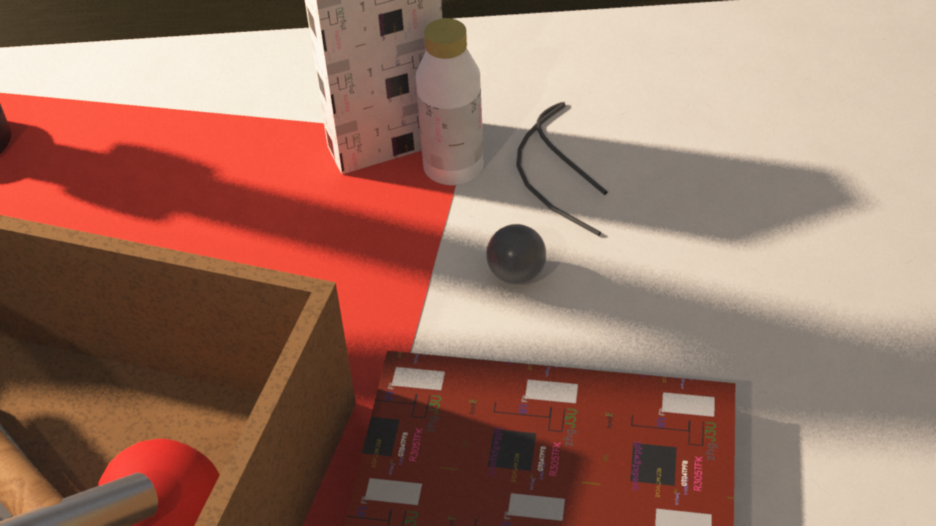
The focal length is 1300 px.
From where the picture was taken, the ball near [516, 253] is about 895 mm away.
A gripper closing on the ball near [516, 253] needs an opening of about 42 mm.
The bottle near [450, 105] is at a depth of 939 mm.
